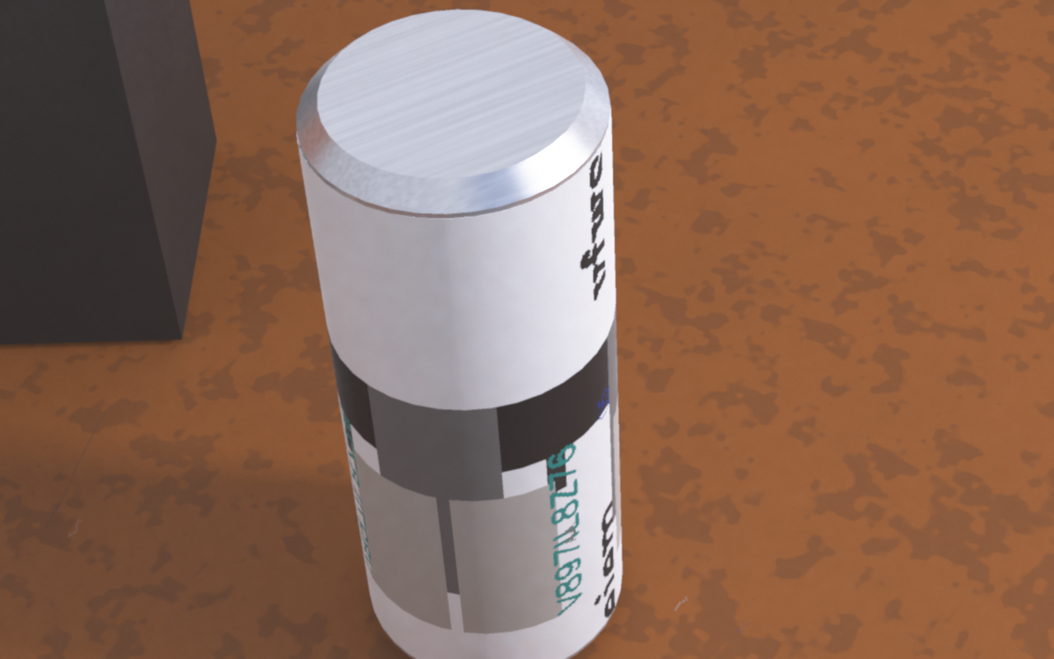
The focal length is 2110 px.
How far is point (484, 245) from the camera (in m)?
0.34
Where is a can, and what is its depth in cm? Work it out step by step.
Location: (473, 328)
Opposite edges: (329, 338), (616, 331)
Apparent span = √((616 − 329)² + (338 − 331)²) = 287 px
Physical span ≈ 5.2 cm
Depth = focal length × physical span / apparent span = 2110 × 5.2 / 287 = 38.2 cm
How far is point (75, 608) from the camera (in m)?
0.45
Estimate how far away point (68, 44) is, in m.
0.44
